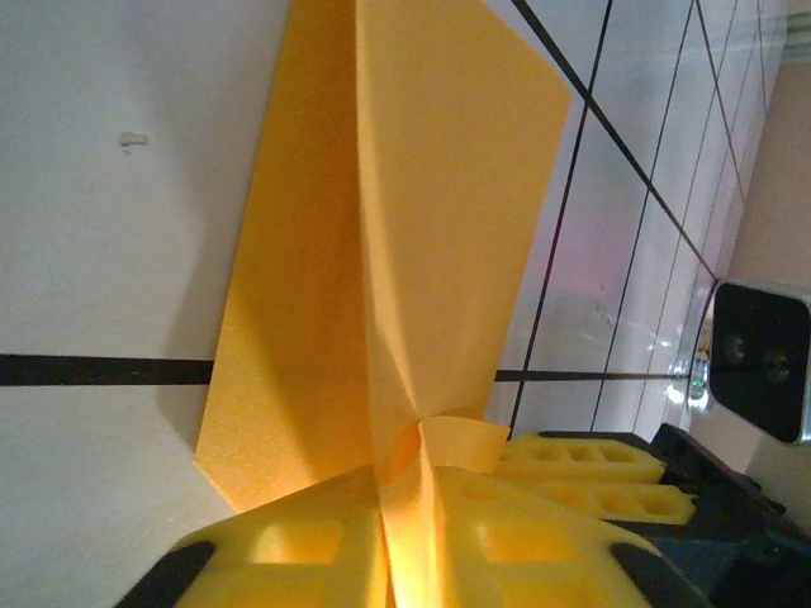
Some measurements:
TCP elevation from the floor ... 2.2 cm
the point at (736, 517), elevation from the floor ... 6.9 cm
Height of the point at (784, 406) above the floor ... 7.3 cm
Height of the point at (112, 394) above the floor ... 0.0 cm
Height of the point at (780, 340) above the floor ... 6.9 cm
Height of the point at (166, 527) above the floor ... 0.0 cm
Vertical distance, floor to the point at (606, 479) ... 3.7 cm
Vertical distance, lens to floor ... 7.2 cm
